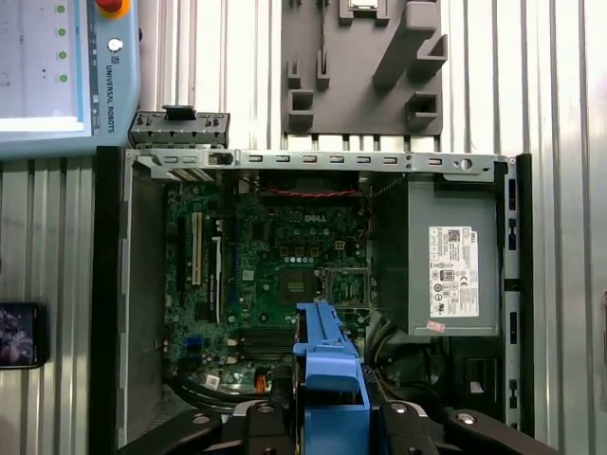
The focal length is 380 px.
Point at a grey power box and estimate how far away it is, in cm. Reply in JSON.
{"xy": [450, 257], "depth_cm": 32.1}
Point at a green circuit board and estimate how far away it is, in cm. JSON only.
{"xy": [266, 274], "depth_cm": 45.6}
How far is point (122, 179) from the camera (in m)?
0.304
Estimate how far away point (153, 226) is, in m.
0.398
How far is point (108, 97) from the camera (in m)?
0.434
